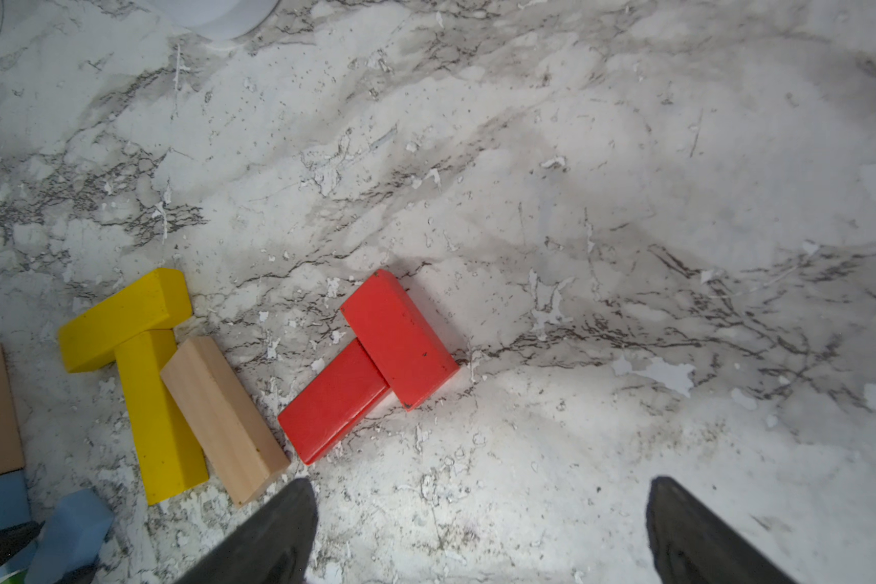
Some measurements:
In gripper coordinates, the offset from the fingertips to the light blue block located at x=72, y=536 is 10 inches left, 5 inches down and 3 inches forward.
